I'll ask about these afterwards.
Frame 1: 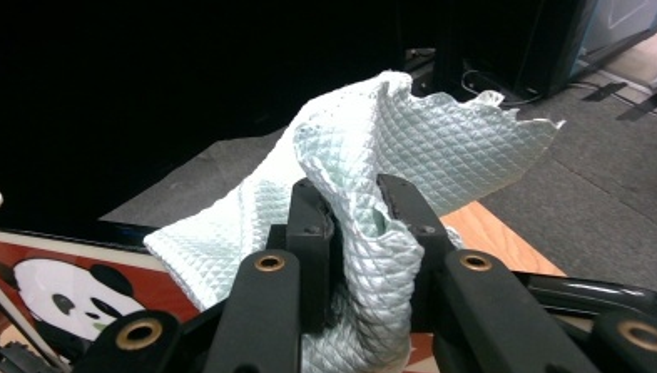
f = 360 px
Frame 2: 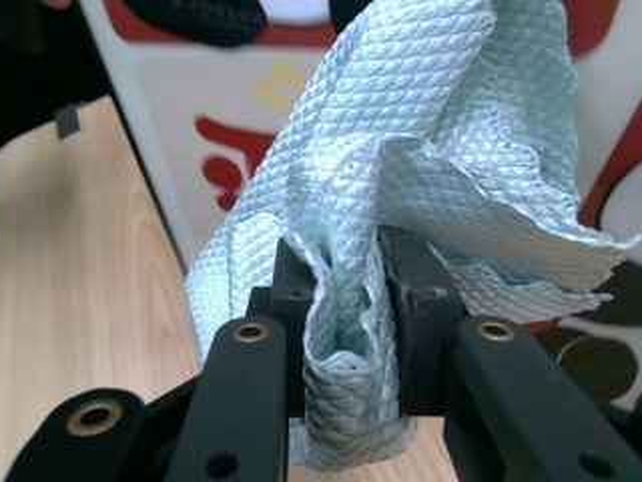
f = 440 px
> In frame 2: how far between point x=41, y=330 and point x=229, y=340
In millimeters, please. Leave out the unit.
264
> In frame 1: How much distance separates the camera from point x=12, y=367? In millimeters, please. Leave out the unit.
219
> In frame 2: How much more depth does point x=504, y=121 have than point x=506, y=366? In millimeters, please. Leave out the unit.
22
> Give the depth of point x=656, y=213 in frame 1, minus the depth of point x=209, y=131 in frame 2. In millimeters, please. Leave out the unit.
910
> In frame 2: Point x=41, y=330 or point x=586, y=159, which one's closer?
point x=586, y=159
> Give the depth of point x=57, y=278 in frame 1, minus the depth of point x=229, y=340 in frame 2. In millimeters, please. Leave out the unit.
108
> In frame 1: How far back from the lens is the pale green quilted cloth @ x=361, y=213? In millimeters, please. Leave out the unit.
83
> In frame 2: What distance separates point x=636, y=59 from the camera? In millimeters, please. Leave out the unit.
94
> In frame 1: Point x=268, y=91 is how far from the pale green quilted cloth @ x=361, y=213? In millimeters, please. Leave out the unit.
1242
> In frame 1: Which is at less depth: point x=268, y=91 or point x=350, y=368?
point x=350, y=368
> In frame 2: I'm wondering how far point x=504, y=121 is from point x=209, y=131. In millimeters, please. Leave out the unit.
100
